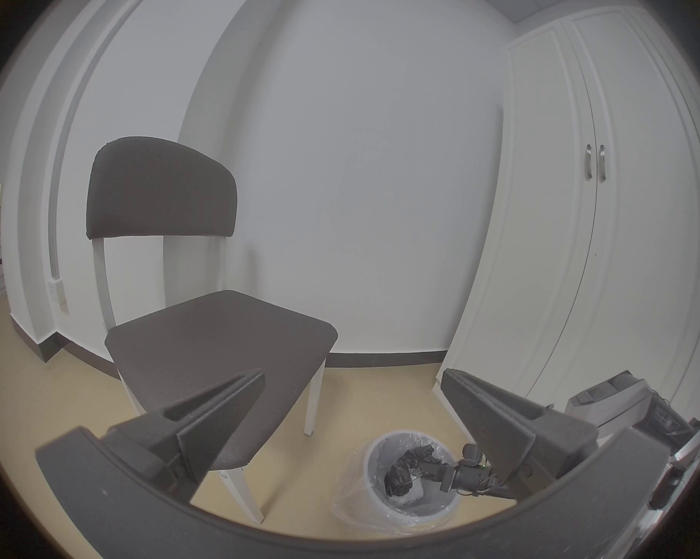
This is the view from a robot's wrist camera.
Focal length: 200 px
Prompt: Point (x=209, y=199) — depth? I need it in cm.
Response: Roughly 41.1 cm.

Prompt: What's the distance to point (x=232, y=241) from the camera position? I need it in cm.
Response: Point (x=232, y=241) sits about 68.3 cm away.

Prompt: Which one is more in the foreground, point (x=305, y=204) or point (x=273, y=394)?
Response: Point (x=273, y=394).

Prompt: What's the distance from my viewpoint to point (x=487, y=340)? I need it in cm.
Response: 63.2 cm from the camera.

